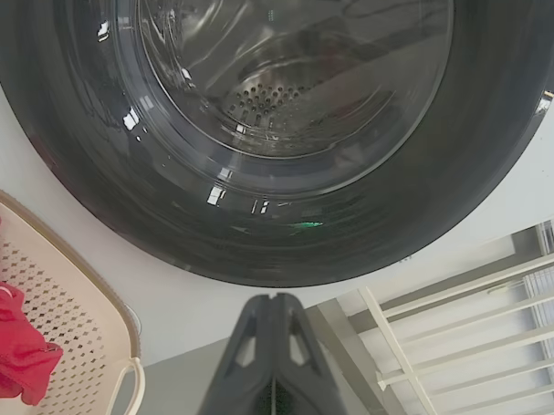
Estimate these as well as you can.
Give me the depth of the spot at column 37, row 388. Reply in plain English.
Answer:
The camera is 42.2 cm from the spot at column 37, row 388.
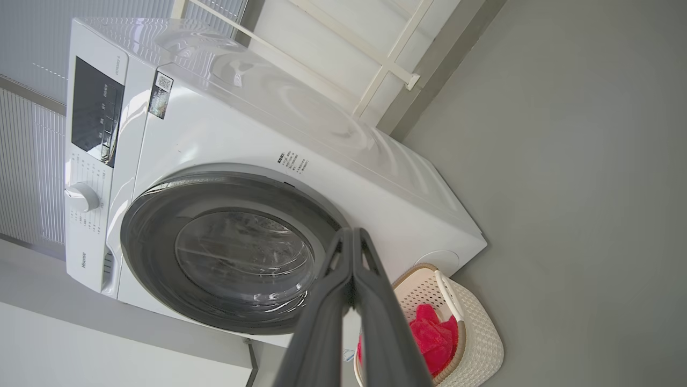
Give me the depth of the spot at column 153, row 351. Reply in plain English.
Answer:
The camera is 159.5 cm from the spot at column 153, row 351.
